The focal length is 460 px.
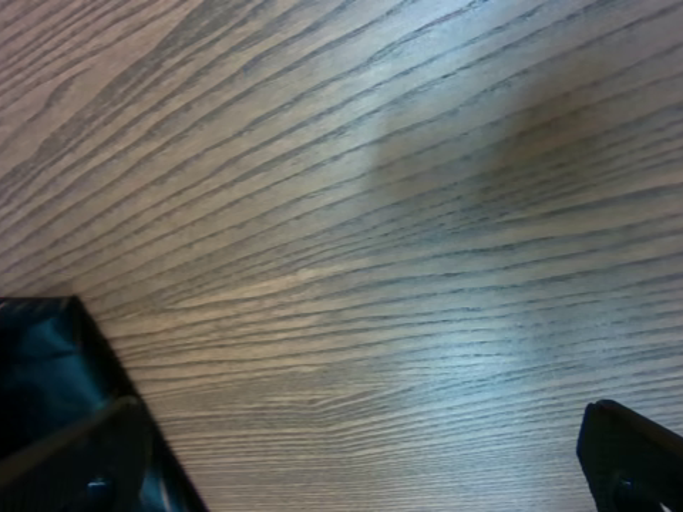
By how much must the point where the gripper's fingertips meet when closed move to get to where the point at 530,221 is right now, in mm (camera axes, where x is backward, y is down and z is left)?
(-84, -48, -70)

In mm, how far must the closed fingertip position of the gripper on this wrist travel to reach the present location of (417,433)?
160

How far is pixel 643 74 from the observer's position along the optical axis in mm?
148

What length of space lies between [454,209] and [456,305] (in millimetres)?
44

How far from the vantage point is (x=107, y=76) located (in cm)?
21.0

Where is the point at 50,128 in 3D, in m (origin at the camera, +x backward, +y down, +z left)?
(-0.231, -0.062, 0.142)

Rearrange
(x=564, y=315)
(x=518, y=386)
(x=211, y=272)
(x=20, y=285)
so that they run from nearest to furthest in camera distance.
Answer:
(x=564, y=315) → (x=518, y=386) → (x=211, y=272) → (x=20, y=285)

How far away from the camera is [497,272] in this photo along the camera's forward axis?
191 mm

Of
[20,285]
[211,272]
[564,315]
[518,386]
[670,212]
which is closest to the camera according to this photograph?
[670,212]

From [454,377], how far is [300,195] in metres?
0.112

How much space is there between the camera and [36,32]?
212 millimetres

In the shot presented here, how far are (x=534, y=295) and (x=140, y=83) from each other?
0.194 metres

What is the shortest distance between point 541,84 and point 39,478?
172 mm

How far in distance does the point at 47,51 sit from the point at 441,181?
187 millimetres

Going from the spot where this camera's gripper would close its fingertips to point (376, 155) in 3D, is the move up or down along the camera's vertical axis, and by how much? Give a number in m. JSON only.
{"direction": "up", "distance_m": 0.075}

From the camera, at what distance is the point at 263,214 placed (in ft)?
0.702

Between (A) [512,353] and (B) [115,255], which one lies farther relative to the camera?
(B) [115,255]

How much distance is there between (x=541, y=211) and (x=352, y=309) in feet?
0.313

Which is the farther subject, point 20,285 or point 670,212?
point 20,285

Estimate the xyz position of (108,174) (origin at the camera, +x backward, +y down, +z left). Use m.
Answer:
(-0.232, -0.040, 0.114)

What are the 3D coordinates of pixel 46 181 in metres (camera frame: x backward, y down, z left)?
(-0.246, -0.039, 0.153)

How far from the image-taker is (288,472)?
0.926 feet

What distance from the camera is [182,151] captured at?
214mm

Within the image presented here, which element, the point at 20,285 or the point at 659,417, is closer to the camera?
the point at 659,417

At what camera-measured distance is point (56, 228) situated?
25.7cm

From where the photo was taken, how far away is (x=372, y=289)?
213mm

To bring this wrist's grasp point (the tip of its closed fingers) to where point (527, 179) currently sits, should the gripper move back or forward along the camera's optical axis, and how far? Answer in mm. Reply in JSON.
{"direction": "forward", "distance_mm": 78}
